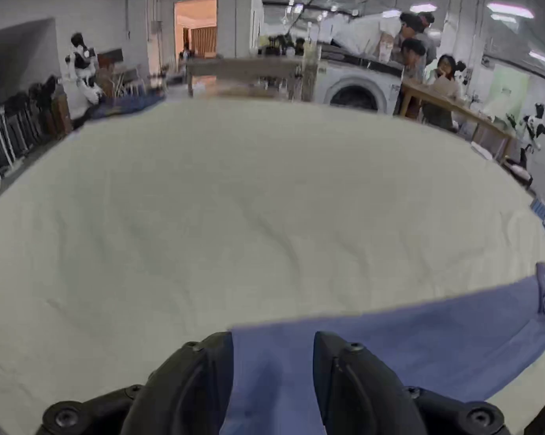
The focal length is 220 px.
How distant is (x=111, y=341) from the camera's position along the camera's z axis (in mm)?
152

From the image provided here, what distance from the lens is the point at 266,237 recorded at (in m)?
0.266

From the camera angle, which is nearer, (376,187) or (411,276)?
(411,276)

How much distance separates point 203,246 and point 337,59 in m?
1.409

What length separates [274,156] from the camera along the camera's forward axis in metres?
0.423

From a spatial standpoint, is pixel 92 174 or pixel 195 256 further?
pixel 92 174

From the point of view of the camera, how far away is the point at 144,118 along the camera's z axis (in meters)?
0.629

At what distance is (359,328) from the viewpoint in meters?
0.188

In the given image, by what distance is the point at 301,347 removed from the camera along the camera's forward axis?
175 millimetres

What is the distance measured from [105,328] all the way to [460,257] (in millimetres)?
463

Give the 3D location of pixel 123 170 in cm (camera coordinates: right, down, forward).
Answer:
(-28.7, -9.5, 36.7)

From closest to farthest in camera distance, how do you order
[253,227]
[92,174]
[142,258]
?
[142,258] < [253,227] < [92,174]

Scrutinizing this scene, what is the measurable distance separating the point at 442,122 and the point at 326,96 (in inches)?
61.05

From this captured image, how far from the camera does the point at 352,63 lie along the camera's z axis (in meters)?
1.123

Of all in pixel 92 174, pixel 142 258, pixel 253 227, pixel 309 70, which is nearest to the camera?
pixel 142 258

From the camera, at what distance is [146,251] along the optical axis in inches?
9.27

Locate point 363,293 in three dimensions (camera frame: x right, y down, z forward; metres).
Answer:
(0.097, 0.080, 0.216)

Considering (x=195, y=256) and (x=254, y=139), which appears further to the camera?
(x=254, y=139)

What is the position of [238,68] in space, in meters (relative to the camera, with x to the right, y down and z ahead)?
(-0.215, -0.968, 1.239)

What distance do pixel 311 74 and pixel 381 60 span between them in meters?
0.475

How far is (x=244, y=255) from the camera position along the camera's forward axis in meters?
0.243

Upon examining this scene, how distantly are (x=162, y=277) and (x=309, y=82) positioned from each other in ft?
4.951

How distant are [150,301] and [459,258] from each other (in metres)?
0.411
